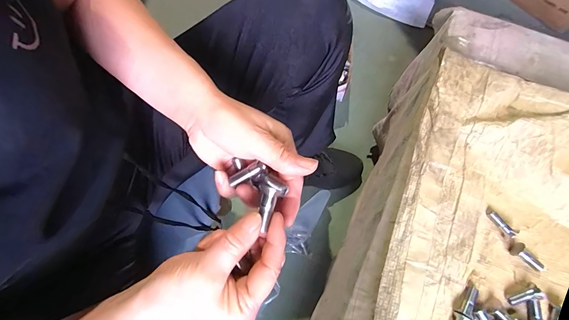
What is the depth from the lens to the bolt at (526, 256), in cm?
36.7
